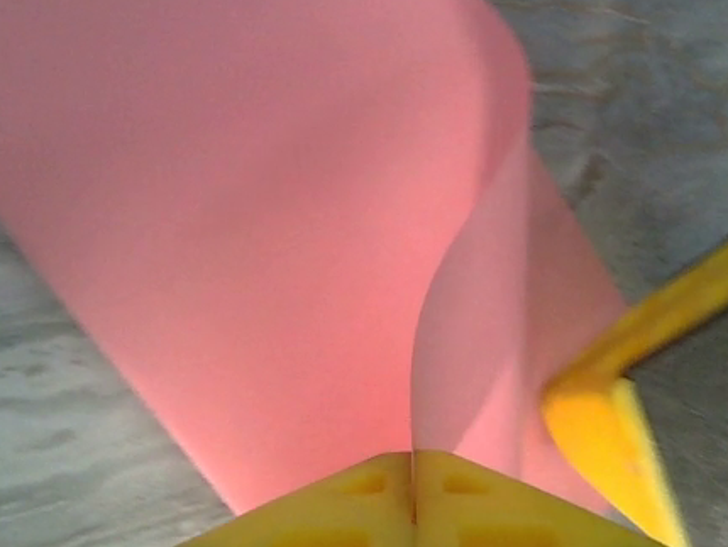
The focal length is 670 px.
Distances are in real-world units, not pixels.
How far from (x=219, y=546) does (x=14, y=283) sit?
6.7 centimetres

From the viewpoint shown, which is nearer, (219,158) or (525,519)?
(525,519)

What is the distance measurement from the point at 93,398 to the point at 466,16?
108mm

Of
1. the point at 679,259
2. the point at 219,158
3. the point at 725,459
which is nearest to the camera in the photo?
the point at 725,459

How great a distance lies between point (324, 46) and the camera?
13.3 centimetres

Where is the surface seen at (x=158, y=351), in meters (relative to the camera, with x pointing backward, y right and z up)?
(-0.121, -0.037, -0.014)

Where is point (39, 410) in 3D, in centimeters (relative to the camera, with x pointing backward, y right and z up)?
(-11.5, -5.4, -2.3)

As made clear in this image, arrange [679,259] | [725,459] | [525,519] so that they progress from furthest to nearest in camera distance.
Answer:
[679,259]
[725,459]
[525,519]

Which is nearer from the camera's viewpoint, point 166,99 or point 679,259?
point 166,99

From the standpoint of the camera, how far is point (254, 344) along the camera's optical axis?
0.417ft

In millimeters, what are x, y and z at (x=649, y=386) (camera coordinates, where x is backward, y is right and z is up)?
(-108, 47, -19)

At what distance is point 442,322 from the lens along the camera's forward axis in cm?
14.1

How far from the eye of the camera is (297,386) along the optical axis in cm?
12.9

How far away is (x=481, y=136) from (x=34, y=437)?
0.104 m

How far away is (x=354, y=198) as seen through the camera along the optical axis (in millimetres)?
134

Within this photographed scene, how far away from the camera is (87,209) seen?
0.117 m

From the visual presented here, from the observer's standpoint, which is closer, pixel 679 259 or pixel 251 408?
pixel 251 408

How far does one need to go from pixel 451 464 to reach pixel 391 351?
53 mm

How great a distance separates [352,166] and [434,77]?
0.092 feet

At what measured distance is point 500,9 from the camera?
0.483 ft

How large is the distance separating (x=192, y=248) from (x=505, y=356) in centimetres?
7.0

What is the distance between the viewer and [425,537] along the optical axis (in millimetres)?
68

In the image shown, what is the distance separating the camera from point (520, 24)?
0.149 meters
